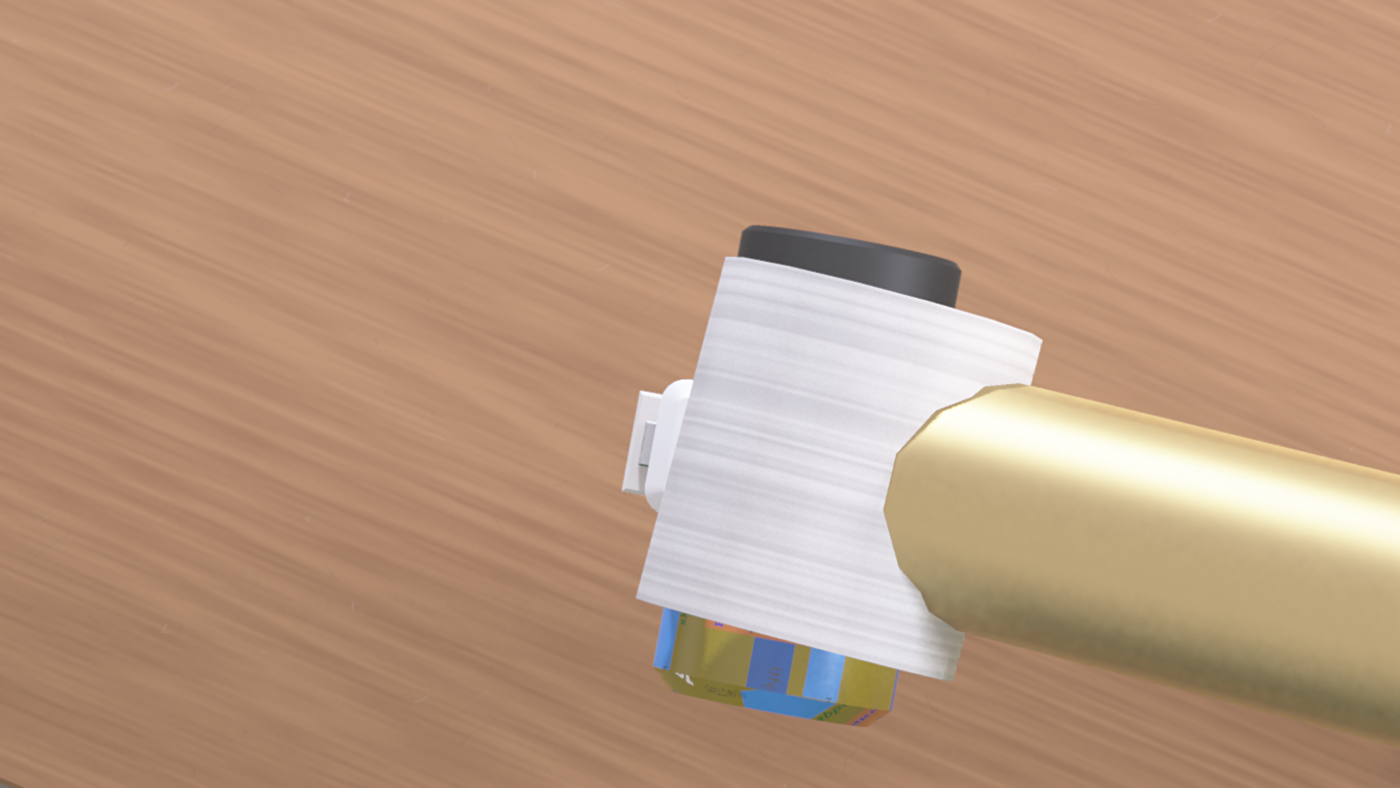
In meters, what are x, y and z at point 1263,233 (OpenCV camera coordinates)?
(0.194, -0.055, 1.801)

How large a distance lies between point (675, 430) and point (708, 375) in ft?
0.479

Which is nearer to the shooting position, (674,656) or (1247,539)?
(1247,539)

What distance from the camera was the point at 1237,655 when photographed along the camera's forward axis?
1228 mm

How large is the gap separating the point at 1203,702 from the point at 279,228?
357 mm

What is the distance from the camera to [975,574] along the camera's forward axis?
4.115 ft

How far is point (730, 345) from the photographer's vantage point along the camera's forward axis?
50.35 inches

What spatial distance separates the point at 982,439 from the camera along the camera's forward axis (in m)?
1.257

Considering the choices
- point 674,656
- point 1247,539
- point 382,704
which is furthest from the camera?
point 382,704

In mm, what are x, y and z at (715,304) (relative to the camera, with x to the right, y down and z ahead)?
(4, -22, 1298)

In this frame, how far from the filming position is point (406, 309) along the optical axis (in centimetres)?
179.9

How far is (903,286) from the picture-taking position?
1505 mm

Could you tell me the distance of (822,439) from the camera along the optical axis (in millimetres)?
1260

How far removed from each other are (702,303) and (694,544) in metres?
0.531

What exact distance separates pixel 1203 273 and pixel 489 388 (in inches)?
9.79

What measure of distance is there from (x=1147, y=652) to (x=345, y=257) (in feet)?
2.006

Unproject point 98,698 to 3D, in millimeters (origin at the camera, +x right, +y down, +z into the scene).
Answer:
(-206, 104, 1795)

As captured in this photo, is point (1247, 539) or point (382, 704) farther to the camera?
point (382, 704)

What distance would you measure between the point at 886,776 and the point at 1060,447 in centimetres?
55.9

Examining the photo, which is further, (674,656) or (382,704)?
(382,704)

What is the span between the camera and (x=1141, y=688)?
1797 millimetres

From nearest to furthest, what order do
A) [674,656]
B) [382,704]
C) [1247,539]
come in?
[1247,539]
[674,656]
[382,704]

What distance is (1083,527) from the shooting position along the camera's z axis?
1240 mm
